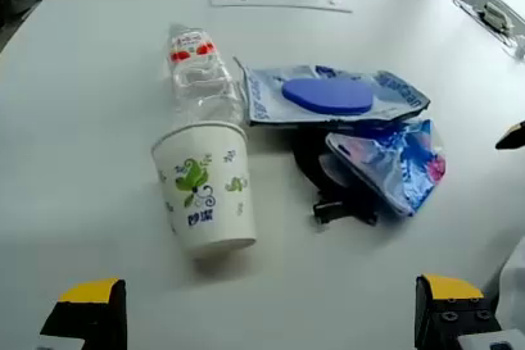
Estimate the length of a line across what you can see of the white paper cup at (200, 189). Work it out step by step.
True span ~ 5.8 cm
Edges: (165, 199), (248, 177)
Apparent span = sqrt((248 - 165)**2 + (199 - 177)**2) = 86 px
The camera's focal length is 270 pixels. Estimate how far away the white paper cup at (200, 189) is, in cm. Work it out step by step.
Distance from the camera = focal length * true span / apparent span = 270 * 5.8 / 86 = 18.2 cm
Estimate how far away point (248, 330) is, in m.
0.167
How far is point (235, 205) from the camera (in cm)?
16.6
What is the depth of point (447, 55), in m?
0.493
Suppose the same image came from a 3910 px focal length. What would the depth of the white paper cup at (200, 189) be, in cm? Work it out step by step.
Distance from the camera = focal length * true span / apparent span = 3910 * 5.8 / 86 = 263.7 cm
